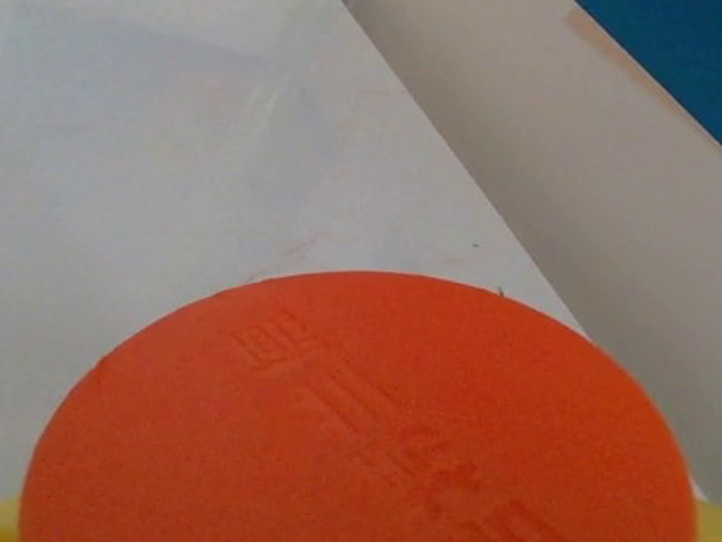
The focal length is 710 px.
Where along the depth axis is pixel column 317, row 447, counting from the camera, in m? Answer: approx. 0.064 m
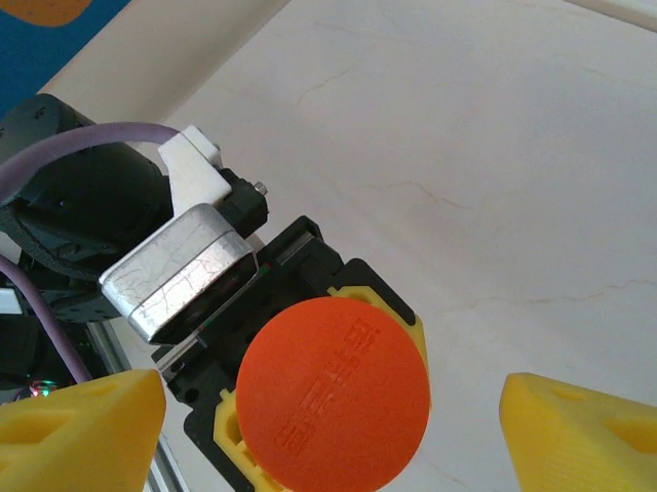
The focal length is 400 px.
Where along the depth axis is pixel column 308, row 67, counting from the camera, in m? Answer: approx. 0.595 m
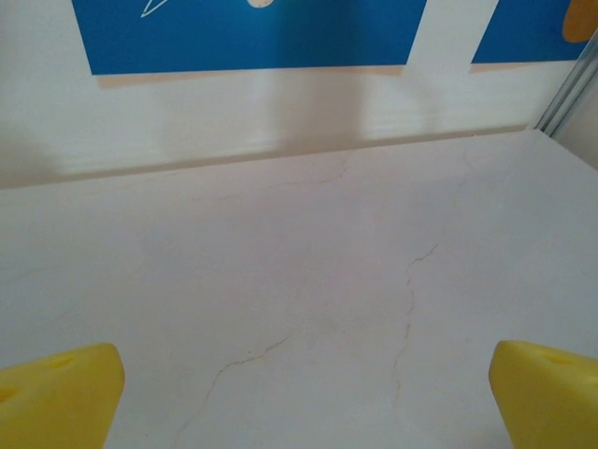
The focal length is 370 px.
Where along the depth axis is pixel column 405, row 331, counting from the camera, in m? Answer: approx. 0.369 m
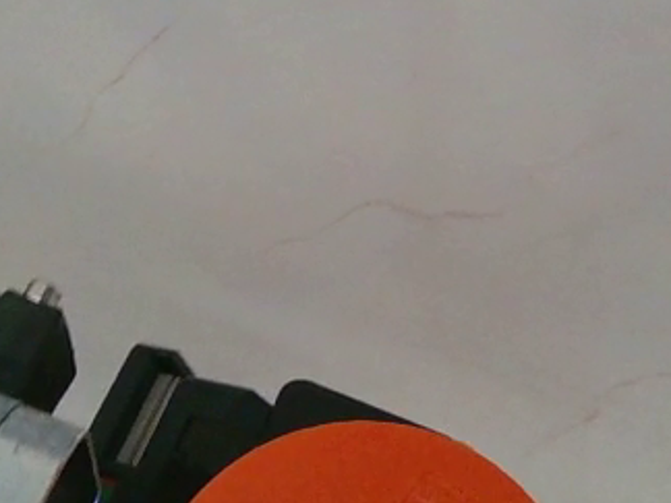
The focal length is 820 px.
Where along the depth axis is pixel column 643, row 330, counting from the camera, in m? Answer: approx. 0.345 m
